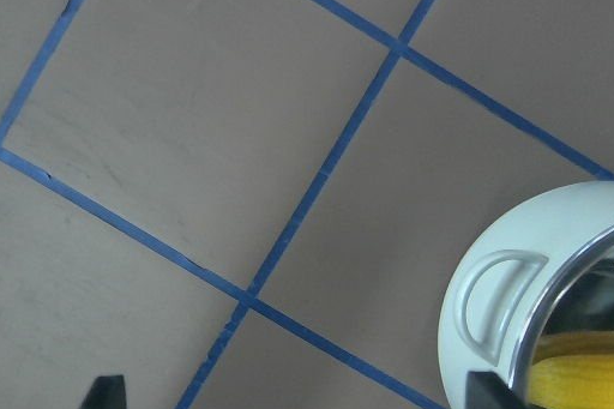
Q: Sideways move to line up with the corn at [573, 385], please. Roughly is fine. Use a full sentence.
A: The side offset from the fingertips to the corn at [573, 385] works out to 208 mm to the right.
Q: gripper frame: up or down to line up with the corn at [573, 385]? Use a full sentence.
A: For pointing at the corn at [573, 385], the required vertical shift in the gripper frame is down.
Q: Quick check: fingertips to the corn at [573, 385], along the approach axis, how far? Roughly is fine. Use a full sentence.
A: The corn at [573, 385] lies ahead of the gripper tips, along the gripper axis, by 204 mm.
